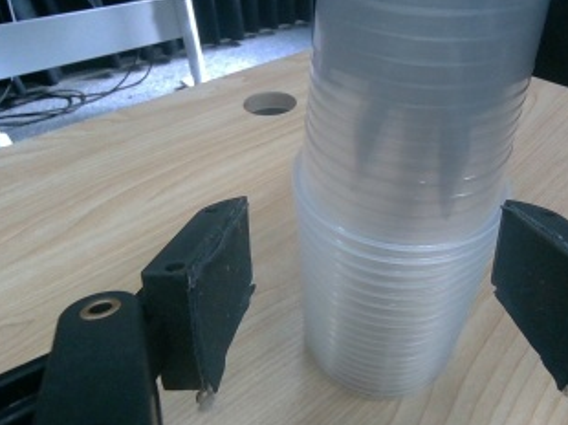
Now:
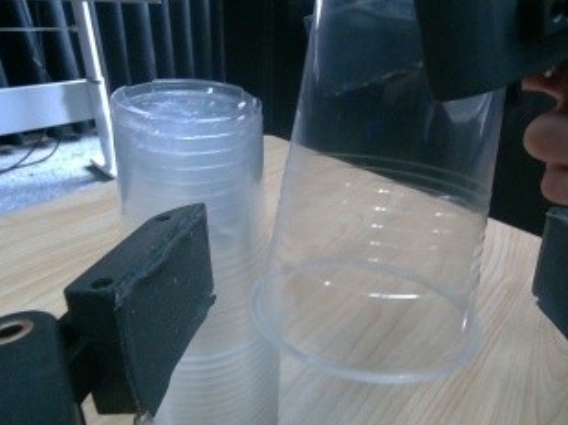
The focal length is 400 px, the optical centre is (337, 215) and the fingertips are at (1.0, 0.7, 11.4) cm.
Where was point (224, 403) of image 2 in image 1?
[408, 319]
